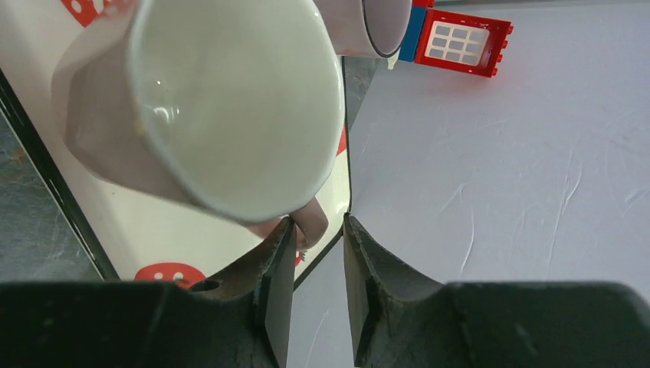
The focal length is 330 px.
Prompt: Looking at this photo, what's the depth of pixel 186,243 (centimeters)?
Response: 23.4

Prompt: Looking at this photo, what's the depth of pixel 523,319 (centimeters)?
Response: 3.2

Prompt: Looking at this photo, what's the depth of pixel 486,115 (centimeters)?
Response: 40.2

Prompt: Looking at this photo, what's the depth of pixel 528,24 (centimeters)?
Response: 42.5

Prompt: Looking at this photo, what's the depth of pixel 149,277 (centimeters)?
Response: 21.3

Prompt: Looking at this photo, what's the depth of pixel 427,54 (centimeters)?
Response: 44.1

